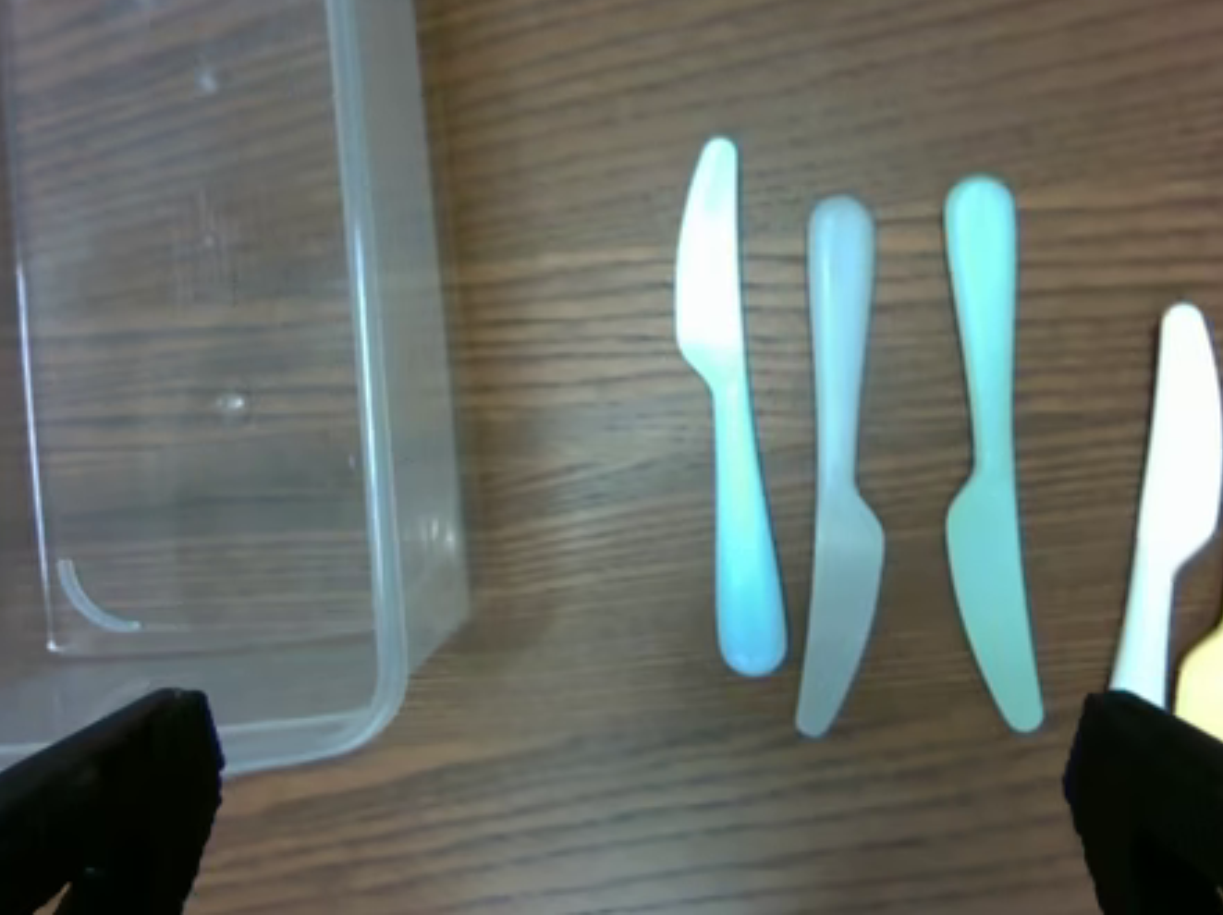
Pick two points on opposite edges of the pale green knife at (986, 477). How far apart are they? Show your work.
Physical size ≈ 17.0 cm
Opposite edges: (970, 178), (999, 707)
Apparent size = √((999 - 970)² + (707 - 178)²) = 530 px
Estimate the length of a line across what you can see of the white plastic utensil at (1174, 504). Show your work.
Physical size ≈ 2.3 cm
Opposite edges: (1142, 500), (1218, 511)
Apparent size = √((1218 - 1142)² + (511 - 500)²) = 77 px
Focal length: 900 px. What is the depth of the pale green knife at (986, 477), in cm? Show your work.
Depth = focal length × physical size / apparent size = 900 × 17.0 / 530 = 28.9 cm
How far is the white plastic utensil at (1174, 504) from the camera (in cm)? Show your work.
Depth = focal length × physical size / apparent size = 900 × 2.3 / 77 = 26.9 cm
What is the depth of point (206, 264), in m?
0.326
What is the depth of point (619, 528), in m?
0.303
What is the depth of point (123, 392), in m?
0.328
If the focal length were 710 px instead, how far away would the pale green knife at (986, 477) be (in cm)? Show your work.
Depth = focal length × physical size / apparent size = 710 × 17.0 / 530 = 22.8 cm
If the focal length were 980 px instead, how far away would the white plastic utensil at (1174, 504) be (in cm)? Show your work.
Depth = focal length × physical size / apparent size = 980 × 2.3 / 77 = 29.3 cm
